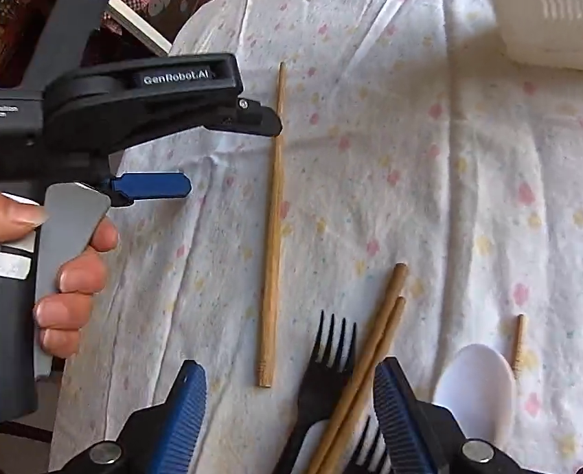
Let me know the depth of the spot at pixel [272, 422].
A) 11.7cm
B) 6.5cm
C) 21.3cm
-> C)
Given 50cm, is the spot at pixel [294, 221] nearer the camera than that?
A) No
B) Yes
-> B)
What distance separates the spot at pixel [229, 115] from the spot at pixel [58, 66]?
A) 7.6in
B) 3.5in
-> B)
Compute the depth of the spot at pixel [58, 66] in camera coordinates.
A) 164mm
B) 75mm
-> A)
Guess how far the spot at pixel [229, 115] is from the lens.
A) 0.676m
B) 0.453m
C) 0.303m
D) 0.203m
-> D)
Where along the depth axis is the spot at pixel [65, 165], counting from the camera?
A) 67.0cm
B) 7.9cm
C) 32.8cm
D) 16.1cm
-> D)
